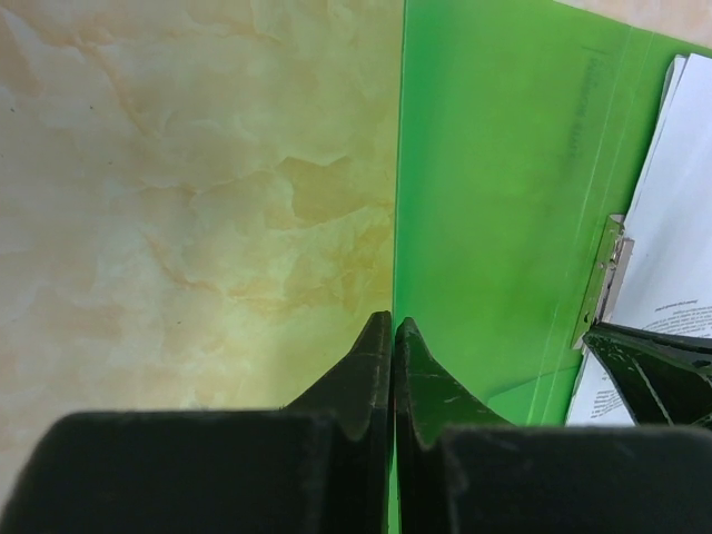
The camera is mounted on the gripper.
From the viewpoint of this photo, point (x=289, y=304) is twenty-two centimetres away.
Comparing how far point (x=116, y=326) and point (x=514, y=176) are from the camera, the farther is point (x=514, y=176).
Along the optical axis, point (x=426, y=92) is offset behind point (x=304, y=401) by twelve centimetres.
The vector from point (x=634, y=319) to point (x=514, y=176) has a length of nineteen centimetres.
Point (x=539, y=179) appears at a camera distance of twenty-six centimetres.
Point (x=634, y=319) is at a depth of thirty-five centimetres.
